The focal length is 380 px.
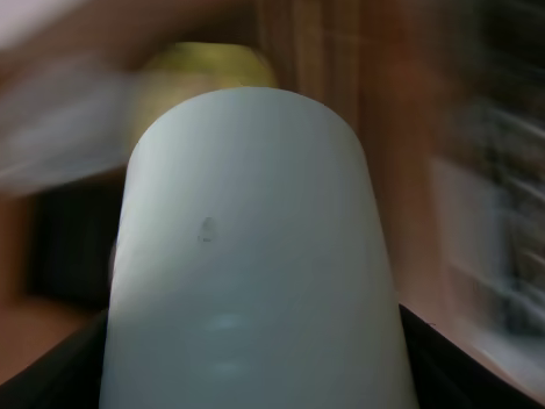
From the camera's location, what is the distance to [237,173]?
7.6 centimetres

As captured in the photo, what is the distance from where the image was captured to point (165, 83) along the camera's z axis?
0.49 metres

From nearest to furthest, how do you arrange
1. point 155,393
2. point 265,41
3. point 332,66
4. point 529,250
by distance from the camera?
1. point 155,393
2. point 529,250
3. point 332,66
4. point 265,41

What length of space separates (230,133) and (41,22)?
0.80 meters

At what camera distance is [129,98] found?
20.58 inches

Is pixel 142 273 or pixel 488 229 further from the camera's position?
pixel 488 229

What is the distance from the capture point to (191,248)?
0.237ft

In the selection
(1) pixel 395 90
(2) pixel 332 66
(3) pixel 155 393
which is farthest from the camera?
(2) pixel 332 66

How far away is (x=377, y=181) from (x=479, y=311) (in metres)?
0.13

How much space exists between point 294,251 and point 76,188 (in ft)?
1.94

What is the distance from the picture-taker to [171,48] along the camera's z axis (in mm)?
494

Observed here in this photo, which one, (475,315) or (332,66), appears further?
(332,66)

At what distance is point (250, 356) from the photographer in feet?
0.21

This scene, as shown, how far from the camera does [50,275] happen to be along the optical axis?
23.17 inches

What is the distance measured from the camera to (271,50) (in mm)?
416

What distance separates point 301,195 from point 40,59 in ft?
2.56

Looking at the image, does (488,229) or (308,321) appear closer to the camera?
(308,321)

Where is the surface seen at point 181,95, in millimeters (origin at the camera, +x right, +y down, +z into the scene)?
(-115, -138, 470)

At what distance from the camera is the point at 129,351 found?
0.07 meters

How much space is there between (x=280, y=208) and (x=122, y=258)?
0.125ft

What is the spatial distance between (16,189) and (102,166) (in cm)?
22.3

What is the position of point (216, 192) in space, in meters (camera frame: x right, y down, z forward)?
(-0.011, -0.002, 0.075)

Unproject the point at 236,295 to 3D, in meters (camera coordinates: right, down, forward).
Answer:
(-0.007, 0.016, 0.067)
